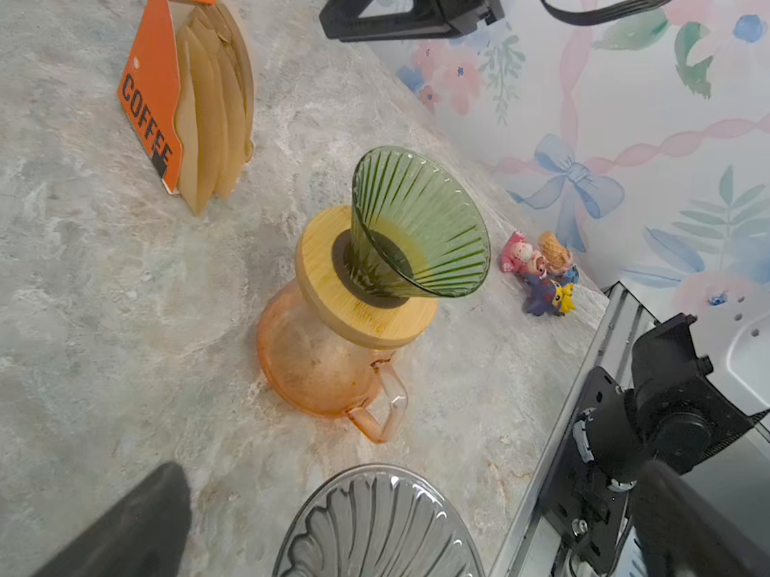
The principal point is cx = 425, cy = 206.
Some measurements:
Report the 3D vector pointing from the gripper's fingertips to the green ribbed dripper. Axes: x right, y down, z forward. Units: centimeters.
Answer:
(0.3, -3.4, 21.7)
